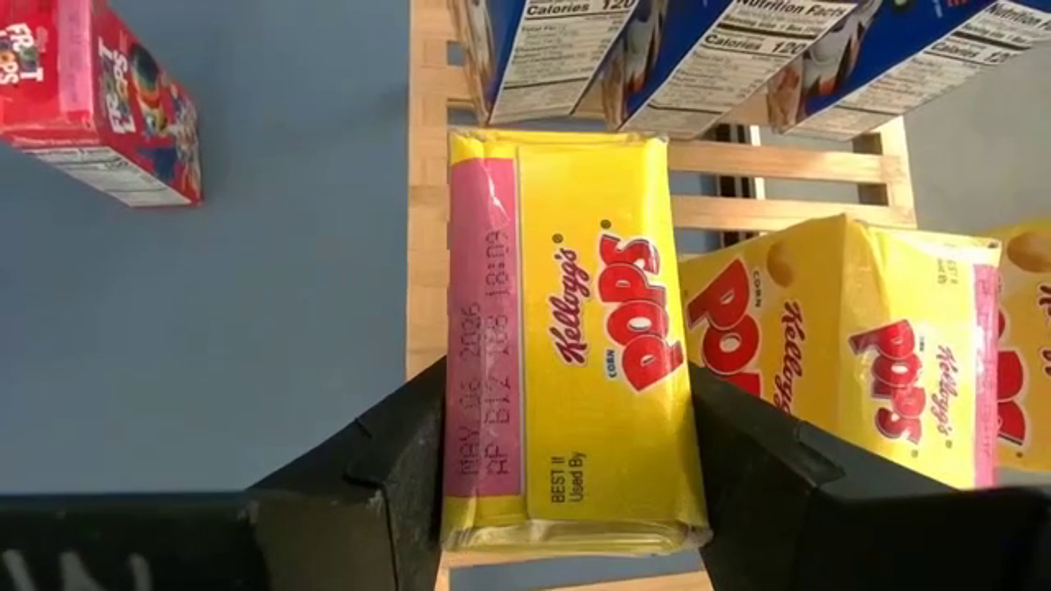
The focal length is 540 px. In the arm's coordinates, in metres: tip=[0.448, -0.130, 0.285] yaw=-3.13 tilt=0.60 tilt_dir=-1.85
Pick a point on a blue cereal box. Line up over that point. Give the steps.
Blue cereal box: at (702, 50)
Going straight down, the gripper lands at: (574, 383)
Error right in the picture ≈ 0.053 m
Error up in the picture ≈ 0.107 m
Picture right, in the arm's axes = (cos(yaw), sin(yaw)) = (cos(-3.13), sin(-3.13)) = (-1.000, -0.012)
Picture up, in the arm's axes = (-sin(yaw), cos(yaw)) = (0.012, -1.000)
Move = error right * picture right + error up * picture up = 0.053 * (-1.000, -0.012) + 0.107 * (0.012, -1.000) = (-0.052, -0.108) m
New position = tip + move = (0.448, -0.130) + (-0.052, -0.108) = (0.396, -0.238) m
Distance to move = sqrt((-0.052)^2 + (-0.108)^2) = 0.120 m
Lined up before the move (within 0.02 m)? 0.120 >= 0.02, so no
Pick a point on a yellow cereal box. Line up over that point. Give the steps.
Yellow cereal box: at (575, 465)
Going straight down, the gripper lands at: (574, 383)
Error right in the picture ≈ -0.008 m
Error up in the picture ≈ -0.014 m
Picture right, in the arm's axes = (cos(yaw), sin(yaw)) = (cos(-3.13), sin(-3.13)) = (-1.000, -0.012)
Picture up, in the arm's axes = (-sin(yaw), cos(yaw)) = (0.012, -1.000)
Move = error right * picture right + error up * picture up = -0.008 * (-1.000, -0.012) + (-0.014) * (0.012, -1.000) = (0.008, 0.014) m
New position = tip + move = (0.448, -0.130) + (0.008, 0.014) = (0.456, -0.116) m
Distance to move = sqrt(0.008^2 + 0.014^2) = 0.016 m
Lined up before the move (within 0.02 m)? 0.016 < 0.02, so yes
